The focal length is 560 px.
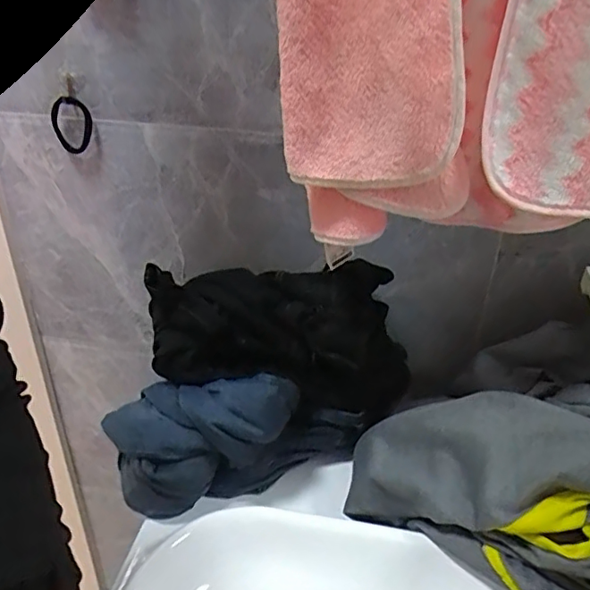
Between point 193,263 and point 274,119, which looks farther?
point 193,263

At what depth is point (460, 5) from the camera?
0.31 meters

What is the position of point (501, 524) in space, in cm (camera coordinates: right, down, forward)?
(15.5, 17.2, 42.3)

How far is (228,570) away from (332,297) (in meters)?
0.25

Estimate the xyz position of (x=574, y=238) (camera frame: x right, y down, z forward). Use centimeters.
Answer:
(27.6, -5.6, 55.8)

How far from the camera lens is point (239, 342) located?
1.757 ft

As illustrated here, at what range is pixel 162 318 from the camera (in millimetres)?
552

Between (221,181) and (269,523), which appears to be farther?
(221,181)

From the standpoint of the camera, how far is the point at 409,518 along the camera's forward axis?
485mm

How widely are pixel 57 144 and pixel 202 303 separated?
0.794 feet

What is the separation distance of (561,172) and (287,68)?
0.617 ft

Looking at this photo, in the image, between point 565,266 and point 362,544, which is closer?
point 362,544

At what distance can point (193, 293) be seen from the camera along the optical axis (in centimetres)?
52.6

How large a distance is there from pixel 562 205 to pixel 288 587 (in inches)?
14.63

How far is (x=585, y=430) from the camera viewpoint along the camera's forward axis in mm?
423

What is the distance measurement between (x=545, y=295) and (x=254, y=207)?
324mm

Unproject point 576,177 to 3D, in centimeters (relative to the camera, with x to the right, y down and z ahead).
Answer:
(17.4, -7.3, 34.9)

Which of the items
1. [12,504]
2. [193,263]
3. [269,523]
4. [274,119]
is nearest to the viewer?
[12,504]

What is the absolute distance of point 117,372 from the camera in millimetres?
754

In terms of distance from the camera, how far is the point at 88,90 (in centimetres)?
55.8

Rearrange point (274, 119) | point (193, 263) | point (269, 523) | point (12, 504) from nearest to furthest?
point (12, 504)
point (269, 523)
point (274, 119)
point (193, 263)

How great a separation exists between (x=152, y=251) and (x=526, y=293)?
417 mm

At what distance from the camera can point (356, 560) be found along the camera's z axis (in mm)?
484
